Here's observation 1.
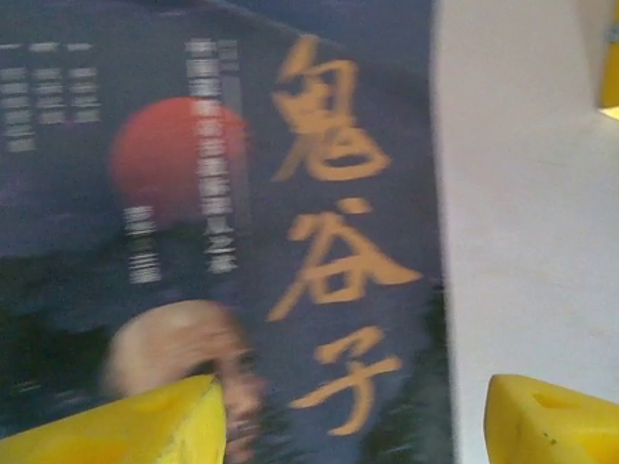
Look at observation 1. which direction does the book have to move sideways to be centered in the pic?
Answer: right
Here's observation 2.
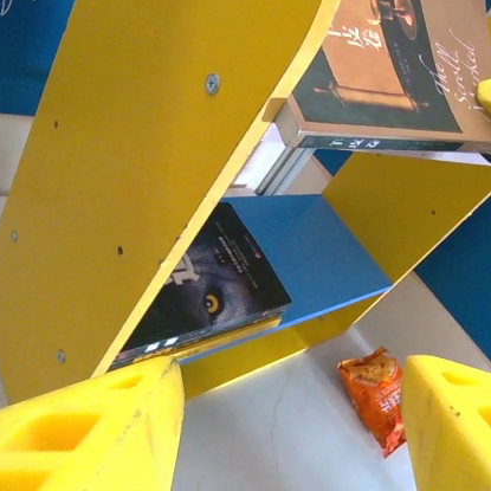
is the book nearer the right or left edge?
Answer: right
